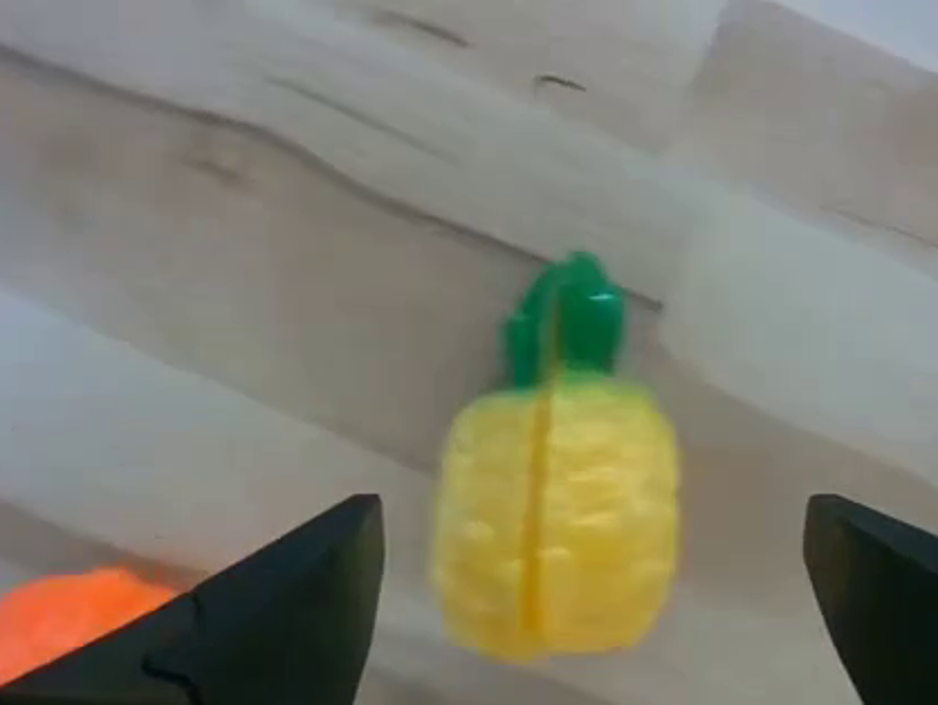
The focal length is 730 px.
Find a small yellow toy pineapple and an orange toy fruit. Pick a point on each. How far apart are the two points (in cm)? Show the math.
Small yellow toy pineapple: pixel (557, 508), depth ≈ 12.4 cm
Orange toy fruit: pixel (63, 609), depth ≈ 13.9 cm
Offset in the image plane ≈ 9.7 cm
Depth offset = 13.9 - 12.4 = 1.5 cm
Distance = √(offset in the image plane² + depth offset²) = √(9.7² + 1.5²) = 9.8 cm
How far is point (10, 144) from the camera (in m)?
0.167
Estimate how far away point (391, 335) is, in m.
0.168
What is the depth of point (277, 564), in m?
0.080
